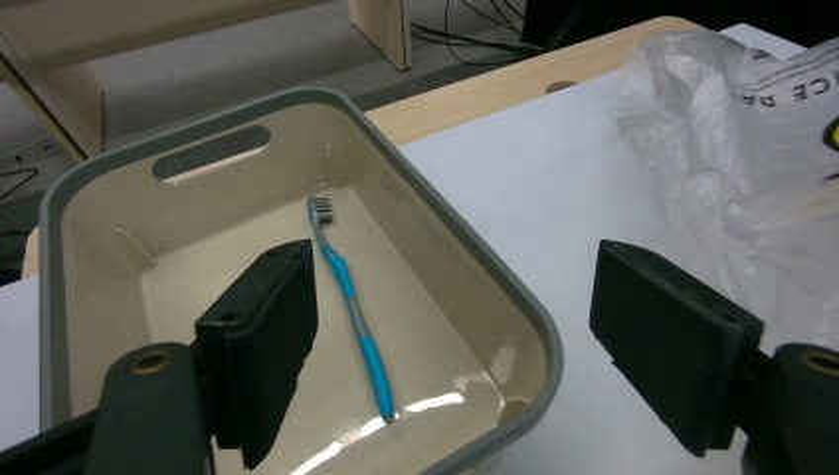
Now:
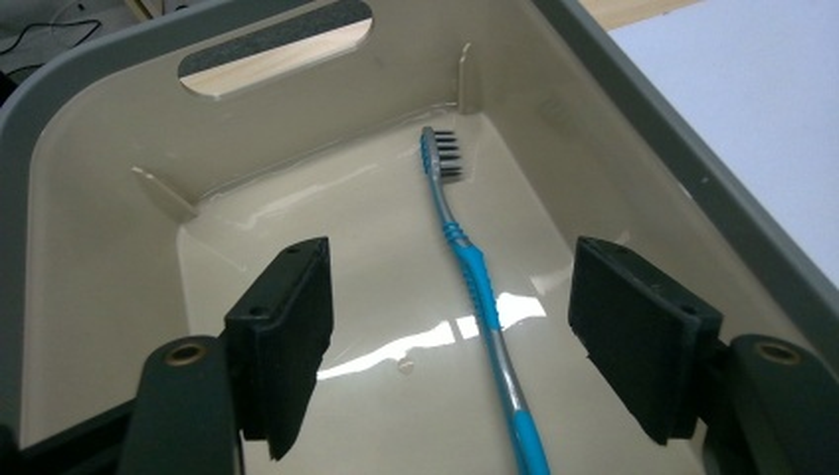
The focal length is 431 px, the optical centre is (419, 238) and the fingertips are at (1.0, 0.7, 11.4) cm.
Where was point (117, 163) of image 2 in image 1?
[107, 226]
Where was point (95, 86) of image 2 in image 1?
[101, 178]
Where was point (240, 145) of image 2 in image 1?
[188, 215]
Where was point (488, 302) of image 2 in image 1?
[348, 285]
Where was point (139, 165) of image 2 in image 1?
[121, 227]
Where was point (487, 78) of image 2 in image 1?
[346, 165]
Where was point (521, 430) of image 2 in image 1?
[365, 344]
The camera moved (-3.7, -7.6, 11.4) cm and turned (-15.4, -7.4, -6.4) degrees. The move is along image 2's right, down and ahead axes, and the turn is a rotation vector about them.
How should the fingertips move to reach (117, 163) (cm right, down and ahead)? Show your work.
Same point in image 1: (107, 226)
Lens distortion: small
With the camera's turn undone = (107, 226) rotated by (15.4, 7.4, 6.4) degrees = (181, 81)
Shift in y = 81 − 163 = -82 px
Pixels from centre = 81 − 238 = -157 px
Depth = (focal length × move down − pixels from centre × move ahead) / shift = (431 × (-7.6) − (-157) × 11.4) / (-82) = (-3275.6 − (-1789.8)) / (-82) = -1485.8 / (-82) = 18.1 cm
Right of the camera ≈ -12.8 cm
Down from the camera ≈ -3.2 cm
Offset = (right, down, depth) − fingertips = (-12.8, -3.2, 18.1) − (1.0, 0.7, 11.4) = (-13.8, -3.9, 6.7) cm
If I closed now, would that point be between the fingertips? no
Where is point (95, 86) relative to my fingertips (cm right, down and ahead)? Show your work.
Same point in image 1: (101, 178)
Lens distortion: small
With the camera's turn undone = (101, 178) rotated by (15.4, 7.4, 6.4) degrees = (173, 29)
Shift in x = 173 − 95 = 78 px
Pixels from centre = 173 − 419 = -246 px
Depth = (focal length × move right − pixels from centre × move ahead) / shift = (431 × (-3.7) − (-246) × 11.4) / 78 = (-1594.7 − (-2804.4)) / 78 = 1209.7 / 78 = 15.5 cm
Right of the camera ≈ -11.8 cm
Down from the camera ≈ -5.5 cm
Offset = (right, down, depth) − fingertips = (-11.8, -5.5, 15.5) − (1.0, 0.7, 11.4) = (-12.8, -6.2, 4.1) cm
If I closed now, would that point be between the fingertips? no
